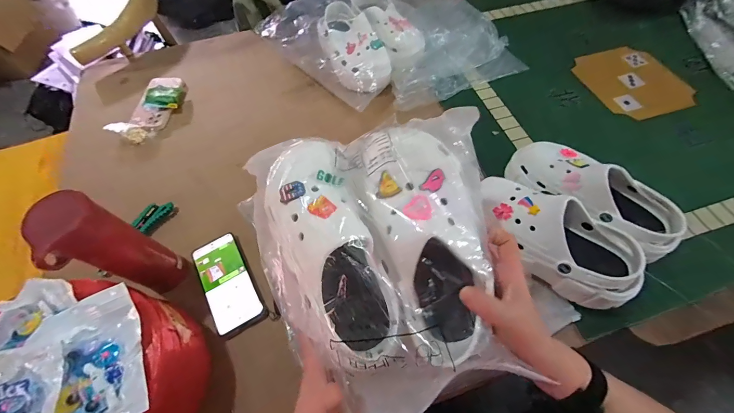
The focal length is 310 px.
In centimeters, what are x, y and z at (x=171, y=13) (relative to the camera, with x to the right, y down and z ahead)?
(-124.6, -123.0, 199.6)

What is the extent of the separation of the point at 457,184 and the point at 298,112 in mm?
560

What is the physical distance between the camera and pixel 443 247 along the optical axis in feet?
0.948

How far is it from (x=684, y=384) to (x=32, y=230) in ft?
5.650

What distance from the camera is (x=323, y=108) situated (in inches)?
29.85

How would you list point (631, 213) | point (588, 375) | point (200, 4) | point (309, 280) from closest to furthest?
point (309, 280) → point (588, 375) → point (631, 213) → point (200, 4)

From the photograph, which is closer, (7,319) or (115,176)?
(7,319)

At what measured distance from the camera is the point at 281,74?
772 millimetres

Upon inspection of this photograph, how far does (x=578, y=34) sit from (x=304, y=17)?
794 mm

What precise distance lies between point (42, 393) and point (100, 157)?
19.90 inches

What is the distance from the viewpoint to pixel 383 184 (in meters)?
0.314

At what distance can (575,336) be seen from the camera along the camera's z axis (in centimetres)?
46.2

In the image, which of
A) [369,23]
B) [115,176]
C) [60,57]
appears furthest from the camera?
[60,57]

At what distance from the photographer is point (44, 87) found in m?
0.979

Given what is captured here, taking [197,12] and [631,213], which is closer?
[631,213]

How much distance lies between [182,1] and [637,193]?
2554mm

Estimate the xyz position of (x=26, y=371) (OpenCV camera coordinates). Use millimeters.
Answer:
(-357, 173, 329)

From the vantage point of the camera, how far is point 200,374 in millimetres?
433

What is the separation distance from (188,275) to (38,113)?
937 mm

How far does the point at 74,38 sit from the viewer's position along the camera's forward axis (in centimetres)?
107.9

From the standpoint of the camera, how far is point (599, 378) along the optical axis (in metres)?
0.335

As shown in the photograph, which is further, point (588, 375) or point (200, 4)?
point (200, 4)

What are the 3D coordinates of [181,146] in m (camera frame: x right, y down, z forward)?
(-0.424, -0.136, 0.715)
